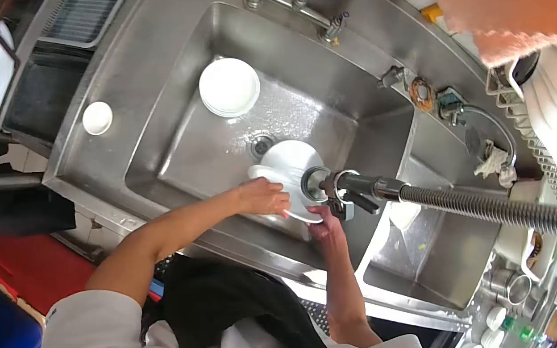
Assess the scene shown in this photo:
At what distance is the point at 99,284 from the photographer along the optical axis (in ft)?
0.808

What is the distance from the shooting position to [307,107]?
1019 millimetres

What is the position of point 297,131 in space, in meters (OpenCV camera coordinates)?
(0.071, -0.157, 1.020)

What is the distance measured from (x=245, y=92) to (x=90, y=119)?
488mm

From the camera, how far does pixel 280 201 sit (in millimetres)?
608

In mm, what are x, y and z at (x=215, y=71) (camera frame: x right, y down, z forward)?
(-194, -332, 820)

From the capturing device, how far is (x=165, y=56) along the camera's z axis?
1.846 feet

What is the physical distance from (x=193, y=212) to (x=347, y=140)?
726 mm

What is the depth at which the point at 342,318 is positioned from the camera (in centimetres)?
47.7

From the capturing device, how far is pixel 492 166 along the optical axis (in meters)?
0.774

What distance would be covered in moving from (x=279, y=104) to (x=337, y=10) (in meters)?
0.470

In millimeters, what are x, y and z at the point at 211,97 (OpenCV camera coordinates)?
(-207, -244, 823)

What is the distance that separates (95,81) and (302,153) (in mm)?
676

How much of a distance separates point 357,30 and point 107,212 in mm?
751

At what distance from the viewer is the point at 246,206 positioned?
562mm

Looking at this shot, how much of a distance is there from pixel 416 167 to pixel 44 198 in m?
1.388

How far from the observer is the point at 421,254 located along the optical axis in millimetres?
1163

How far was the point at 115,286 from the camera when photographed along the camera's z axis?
0.823 ft
